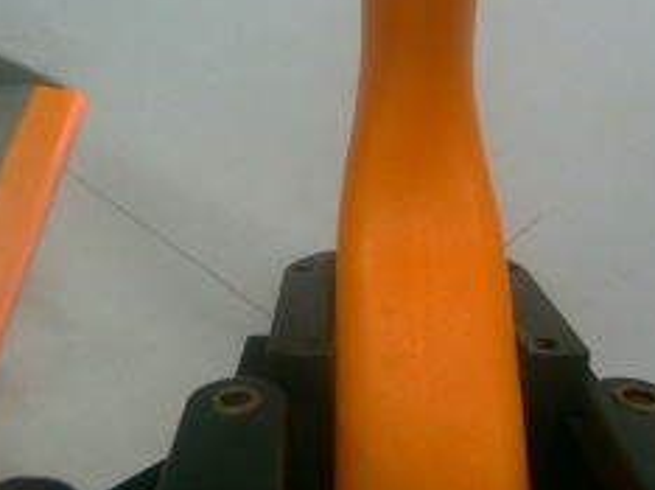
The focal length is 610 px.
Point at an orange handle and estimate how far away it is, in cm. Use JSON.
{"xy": [432, 469], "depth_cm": 6.9}
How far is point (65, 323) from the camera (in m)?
0.175
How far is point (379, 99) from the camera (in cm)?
9.3
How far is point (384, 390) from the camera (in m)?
0.074
